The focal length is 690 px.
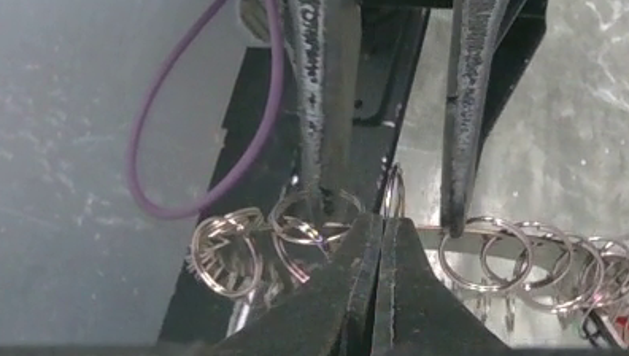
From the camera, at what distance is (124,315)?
0.468 meters

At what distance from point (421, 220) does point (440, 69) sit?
0.105 metres

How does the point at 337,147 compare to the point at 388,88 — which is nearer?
the point at 337,147

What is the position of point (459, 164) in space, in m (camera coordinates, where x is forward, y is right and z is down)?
(0.139, 0.030, -0.003)

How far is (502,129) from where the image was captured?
419 mm

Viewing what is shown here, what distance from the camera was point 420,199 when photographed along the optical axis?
0.424 metres

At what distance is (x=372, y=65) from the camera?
0.462 meters

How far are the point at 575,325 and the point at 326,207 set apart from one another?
26.7 centimetres

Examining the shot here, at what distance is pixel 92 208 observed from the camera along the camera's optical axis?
510mm

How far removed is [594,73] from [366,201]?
6.45 inches

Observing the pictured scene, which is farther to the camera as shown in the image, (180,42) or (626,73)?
(180,42)

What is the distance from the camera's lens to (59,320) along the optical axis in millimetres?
487

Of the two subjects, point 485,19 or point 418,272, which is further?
point 485,19

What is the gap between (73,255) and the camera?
0.501 metres

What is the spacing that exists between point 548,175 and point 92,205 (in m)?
0.315

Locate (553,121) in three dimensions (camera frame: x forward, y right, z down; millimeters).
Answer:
(408, 147, -35)

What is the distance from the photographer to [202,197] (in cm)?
47.8

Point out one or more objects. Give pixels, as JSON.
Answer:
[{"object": "keyring", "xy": [591, 274]}]
